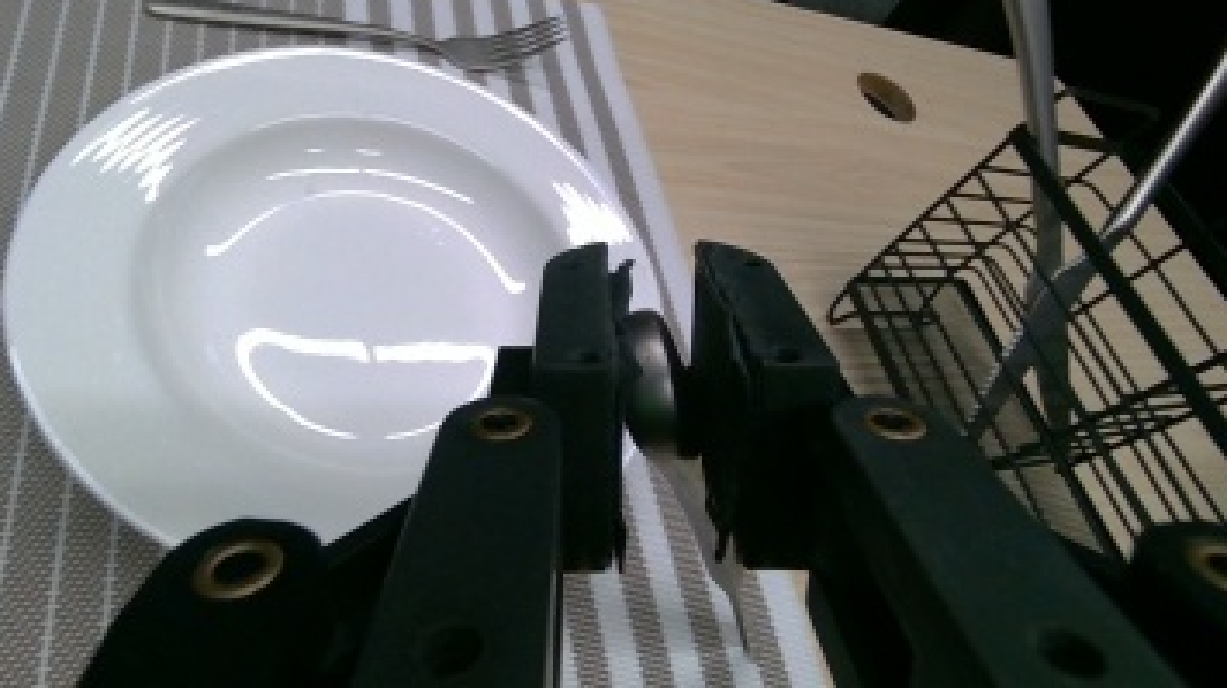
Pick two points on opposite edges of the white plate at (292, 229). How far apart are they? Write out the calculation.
Physical size ≈ 20.2 cm
Edge pixels: (62, 454), (509, 105)
Size in the image = √((509 - 62)² + (454 - 105)²) = 567 px
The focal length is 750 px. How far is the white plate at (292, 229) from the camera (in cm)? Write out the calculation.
Depth = focal length × physical size / size in the image = 750 × 20.2 / 567 = 26.7 cm
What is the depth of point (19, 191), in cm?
26.0
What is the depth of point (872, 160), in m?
0.47
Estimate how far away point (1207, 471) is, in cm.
42.1
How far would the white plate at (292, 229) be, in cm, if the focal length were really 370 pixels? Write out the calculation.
Depth = focal length × physical size / size in the image = 370 × 20.2 / 567 = 13.2 cm
